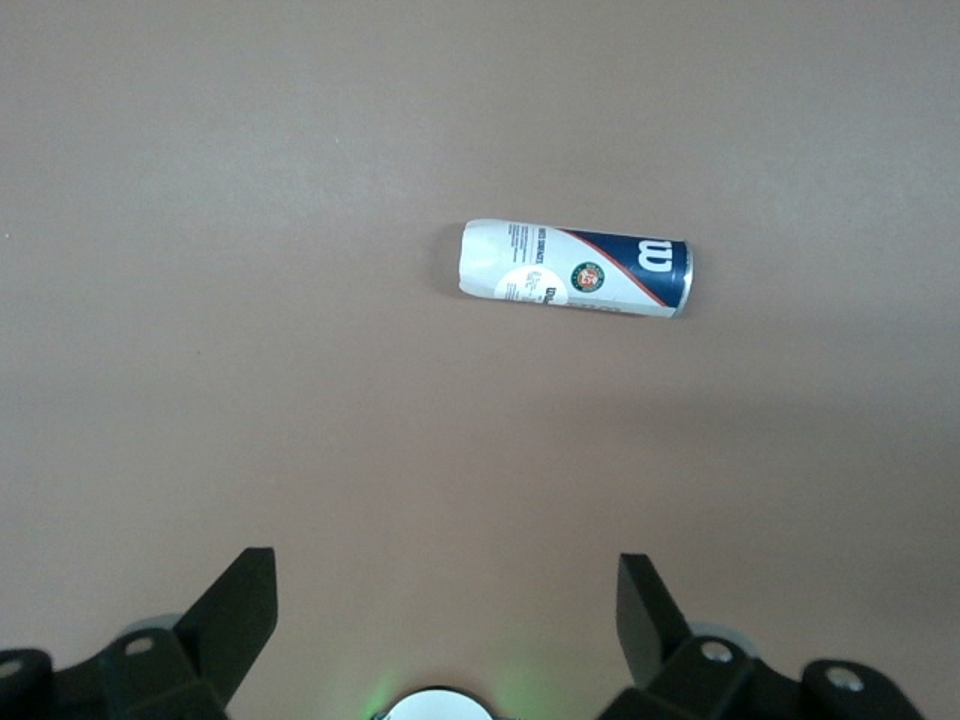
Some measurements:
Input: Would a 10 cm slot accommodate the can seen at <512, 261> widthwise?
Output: Yes.
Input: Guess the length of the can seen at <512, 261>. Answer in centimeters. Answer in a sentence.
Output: Tip to tip, the can seen at <512, 261> measures about 21.2 cm.
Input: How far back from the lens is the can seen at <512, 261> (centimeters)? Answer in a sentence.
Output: Seen from the camera, the can seen at <512, 261> lies at a depth of 53.2 cm.
